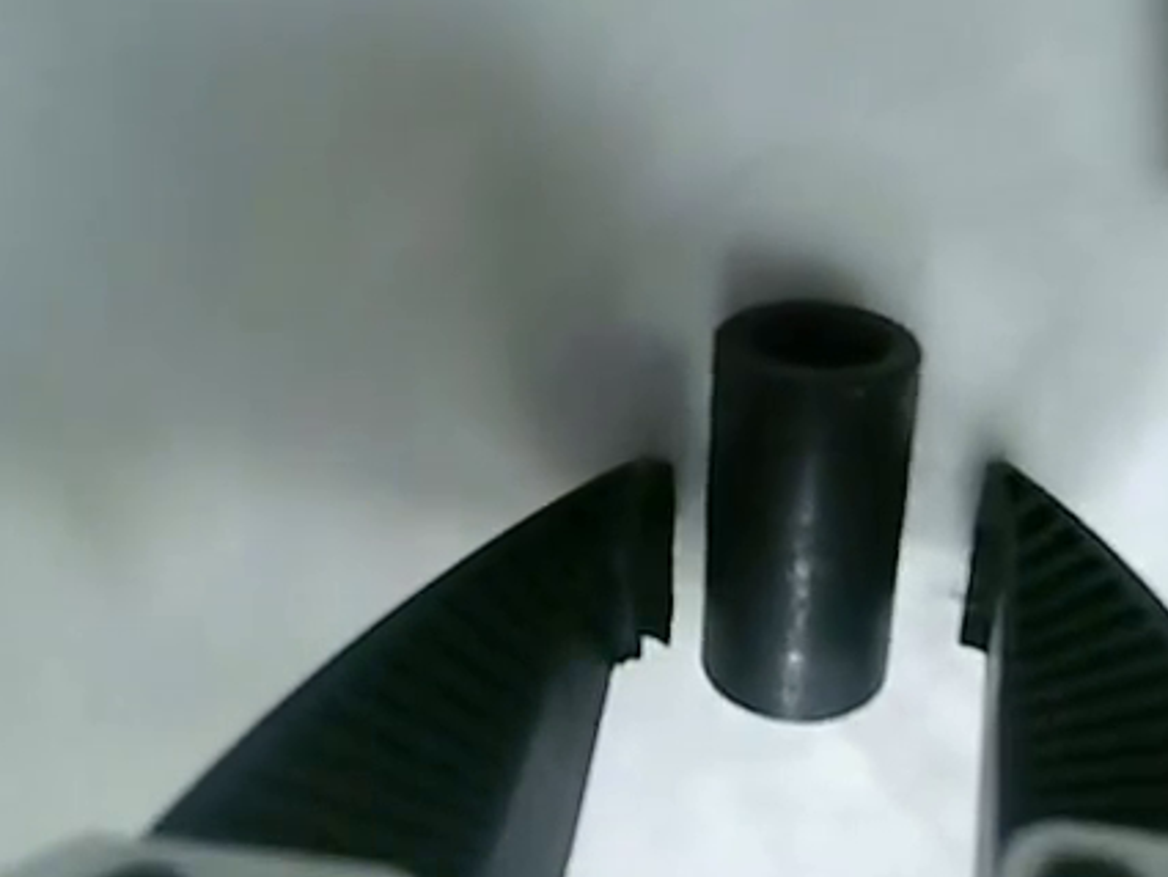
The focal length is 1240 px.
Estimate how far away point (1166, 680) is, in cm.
10.0
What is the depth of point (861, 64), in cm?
13.0
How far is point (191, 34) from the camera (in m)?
0.134
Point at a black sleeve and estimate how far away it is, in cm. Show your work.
Pixel: (806, 509)
Opposite edges: (797, 722), (819, 302)
Apparent size = sqrt((819 - 797)^2 + (722 - 302)^2) = 421 px
True size ≈ 4.6 cm
Depth = focal length * true size / apparent size = 1240 * 4.6 / 421 = 13.5 cm
